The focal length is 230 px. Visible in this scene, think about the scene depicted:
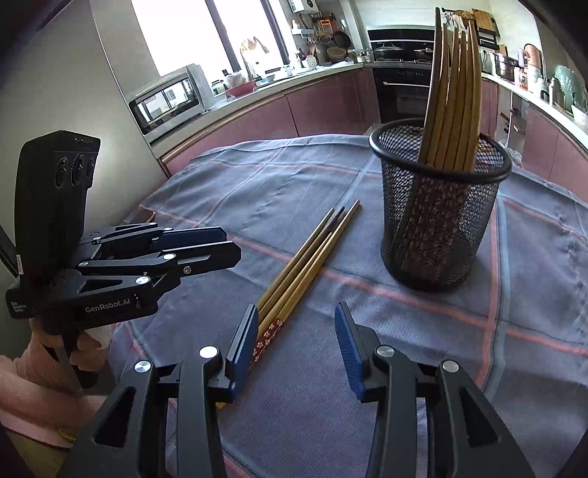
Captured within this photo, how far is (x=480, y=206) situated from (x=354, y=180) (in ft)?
0.597

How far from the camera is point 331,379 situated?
0.123 m

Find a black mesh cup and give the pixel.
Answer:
(441, 220)

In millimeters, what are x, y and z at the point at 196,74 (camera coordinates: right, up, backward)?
(-411, 748, -649)

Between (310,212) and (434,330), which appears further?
(310,212)

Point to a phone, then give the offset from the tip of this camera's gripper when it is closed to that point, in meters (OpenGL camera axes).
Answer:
(143,215), offset (-0.295, 0.113, -0.234)

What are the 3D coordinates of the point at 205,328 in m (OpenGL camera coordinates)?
(-0.075, -0.063, -0.172)

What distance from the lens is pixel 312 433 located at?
0.333 ft

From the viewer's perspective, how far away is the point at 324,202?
0.789 feet

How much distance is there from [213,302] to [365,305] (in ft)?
0.421

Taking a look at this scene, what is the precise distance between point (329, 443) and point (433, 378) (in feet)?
0.251

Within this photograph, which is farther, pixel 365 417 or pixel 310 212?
pixel 310 212

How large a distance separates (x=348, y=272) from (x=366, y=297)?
1.04 inches

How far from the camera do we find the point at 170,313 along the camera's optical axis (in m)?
0.193

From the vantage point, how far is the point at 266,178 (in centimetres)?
30.8

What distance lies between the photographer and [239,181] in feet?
1.098

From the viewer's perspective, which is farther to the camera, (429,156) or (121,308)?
(429,156)

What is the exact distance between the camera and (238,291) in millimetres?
191

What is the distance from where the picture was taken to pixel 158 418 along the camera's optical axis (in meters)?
0.051
